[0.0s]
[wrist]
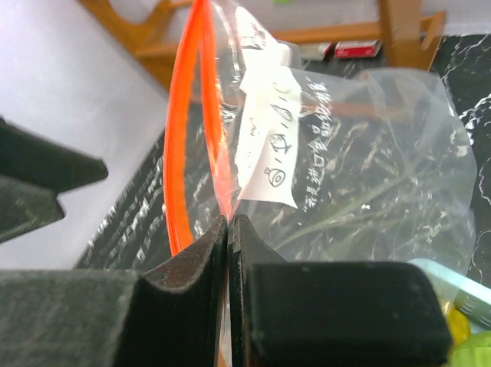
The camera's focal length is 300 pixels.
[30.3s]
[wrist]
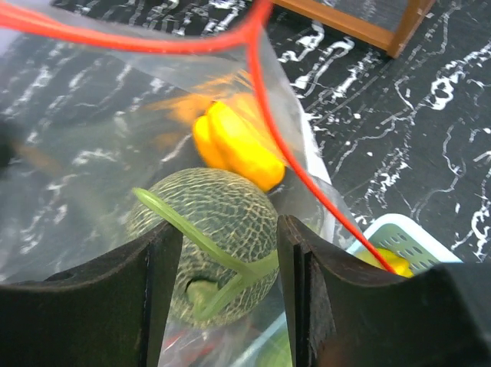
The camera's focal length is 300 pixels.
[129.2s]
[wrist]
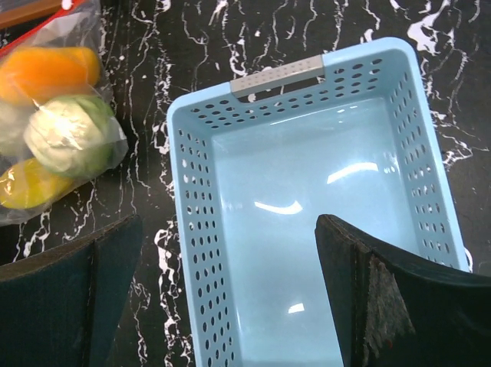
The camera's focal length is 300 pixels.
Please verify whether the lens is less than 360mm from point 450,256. Yes
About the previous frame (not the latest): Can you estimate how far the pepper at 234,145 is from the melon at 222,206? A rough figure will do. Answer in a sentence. The direct distance between the melon at 222,206 and the pepper at 234,145 works out to 76mm.
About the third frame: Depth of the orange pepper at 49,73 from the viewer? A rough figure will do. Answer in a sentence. The orange pepper at 49,73 has a depth from the camera of 322mm.
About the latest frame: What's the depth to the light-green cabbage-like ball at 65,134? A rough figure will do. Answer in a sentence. The light-green cabbage-like ball at 65,134 sits 306mm from the camera.
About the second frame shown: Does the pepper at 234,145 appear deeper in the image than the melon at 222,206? Yes
